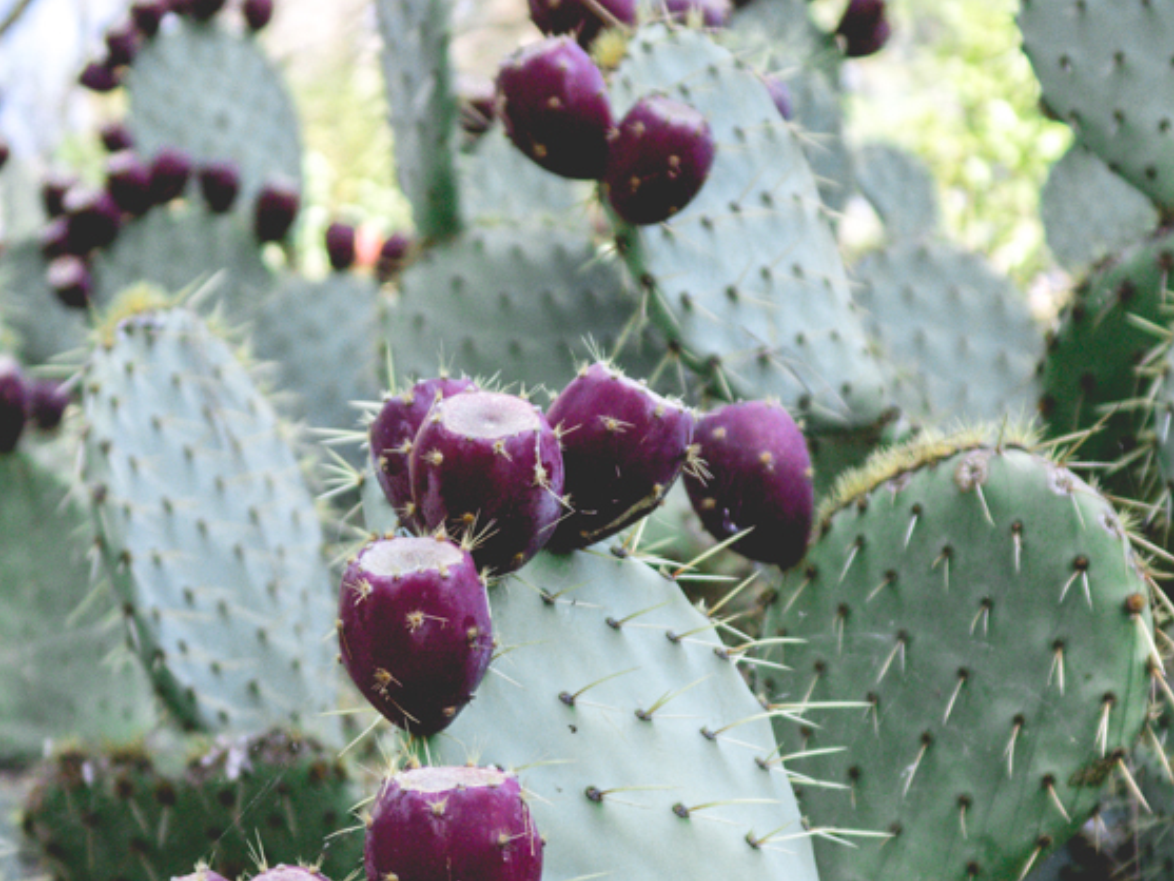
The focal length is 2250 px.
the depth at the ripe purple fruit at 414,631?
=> About 0.671 meters.
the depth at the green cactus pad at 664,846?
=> About 0.757 meters.
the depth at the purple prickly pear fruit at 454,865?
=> About 0.644 meters.
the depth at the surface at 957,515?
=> About 0.927 meters.
